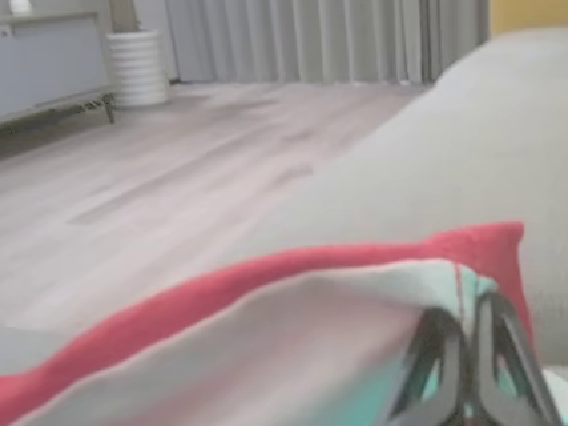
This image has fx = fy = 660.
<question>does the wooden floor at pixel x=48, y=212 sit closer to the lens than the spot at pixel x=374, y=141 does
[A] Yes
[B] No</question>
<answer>[B] No</answer>
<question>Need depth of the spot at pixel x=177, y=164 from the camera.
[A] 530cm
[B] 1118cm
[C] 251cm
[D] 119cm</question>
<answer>[C] 251cm</answer>
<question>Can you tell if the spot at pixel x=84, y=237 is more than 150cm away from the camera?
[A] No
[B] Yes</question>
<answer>[B] Yes</answer>
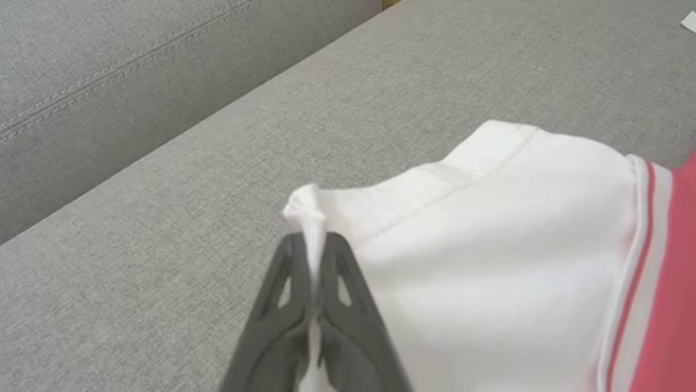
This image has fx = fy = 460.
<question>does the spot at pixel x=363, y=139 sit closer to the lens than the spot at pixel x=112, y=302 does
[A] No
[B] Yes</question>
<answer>[A] No</answer>
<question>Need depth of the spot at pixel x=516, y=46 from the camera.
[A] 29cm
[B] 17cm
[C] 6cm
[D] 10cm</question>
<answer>[A] 29cm</answer>
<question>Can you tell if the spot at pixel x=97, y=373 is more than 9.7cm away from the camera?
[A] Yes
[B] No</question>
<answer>[A] Yes</answer>
